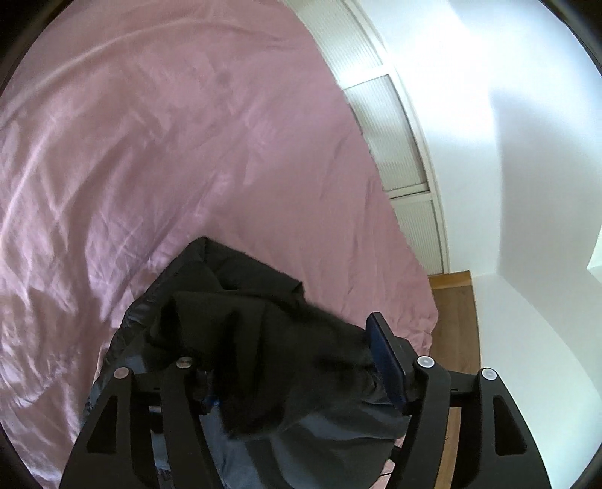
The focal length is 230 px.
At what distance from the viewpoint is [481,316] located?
1147 millimetres

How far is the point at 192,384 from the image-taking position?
0.064 m

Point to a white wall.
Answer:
[527,151]

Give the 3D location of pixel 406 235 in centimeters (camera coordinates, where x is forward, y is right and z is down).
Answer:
(140.3, 65.2, -13.2)

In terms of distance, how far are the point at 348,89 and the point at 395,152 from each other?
0.410m

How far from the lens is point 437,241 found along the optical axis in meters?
1.343

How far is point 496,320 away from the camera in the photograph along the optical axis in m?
1.065

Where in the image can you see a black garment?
(241, 320)

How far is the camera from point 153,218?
0.557ft

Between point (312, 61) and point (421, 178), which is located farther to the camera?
point (421, 178)

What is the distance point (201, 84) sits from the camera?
20.3cm

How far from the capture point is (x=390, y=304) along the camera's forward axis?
0.833 metres

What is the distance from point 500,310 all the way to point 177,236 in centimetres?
169.8

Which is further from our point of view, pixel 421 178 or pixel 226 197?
pixel 421 178

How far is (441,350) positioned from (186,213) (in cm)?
143.8

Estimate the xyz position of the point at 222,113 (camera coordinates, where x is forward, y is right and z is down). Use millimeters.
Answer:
(238, -105, -179)

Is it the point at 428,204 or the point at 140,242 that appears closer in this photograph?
the point at 140,242

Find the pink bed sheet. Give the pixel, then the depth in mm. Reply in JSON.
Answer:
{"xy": [169, 151], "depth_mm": 179}

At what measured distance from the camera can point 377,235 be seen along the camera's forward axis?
0.760 meters

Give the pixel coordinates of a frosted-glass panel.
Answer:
(391,143)

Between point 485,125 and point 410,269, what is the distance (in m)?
0.831
